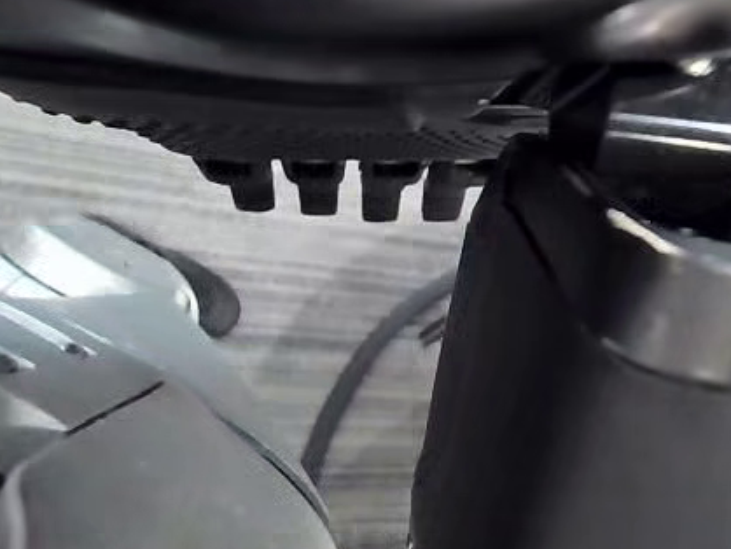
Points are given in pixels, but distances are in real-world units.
**Question:** How far from the spot at pixel (23, 499) is the spot at pixel (693, 289)?
**Answer:** I get 10.2 cm.

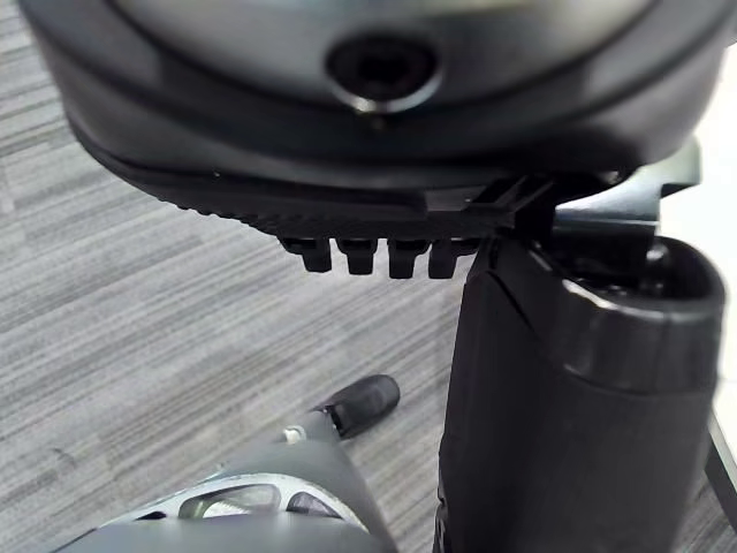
**Question:** How far from the spot at pixel (532, 423) is the spot at pixel (66, 101)?
**Answer:** I get 8.4 cm.

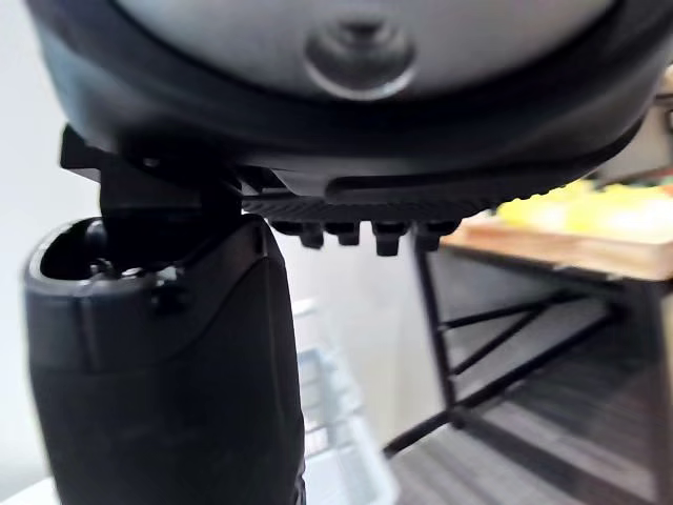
**Question:** How far from the spot at pixel (452, 488) is the spot at pixel (267, 411)?
**Answer:** I get 91.8 cm.

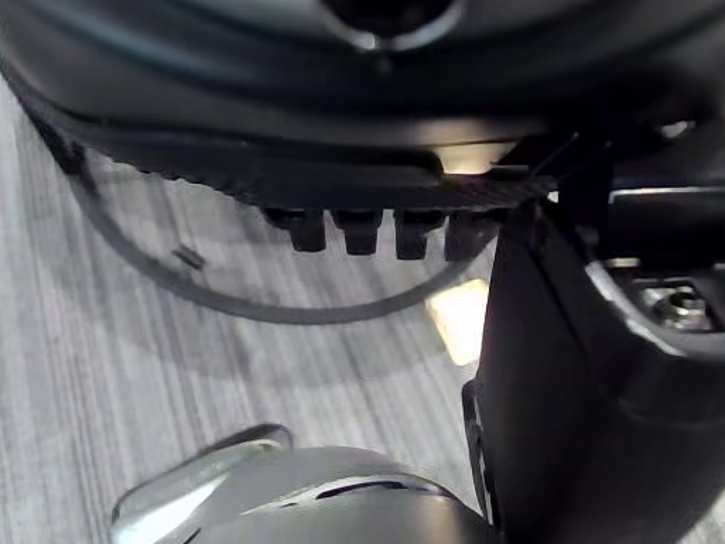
**Question:** How far from the spot at pixel (297, 188) is the spot at pixel (296, 533)?
**Answer:** I get 7.1 cm.

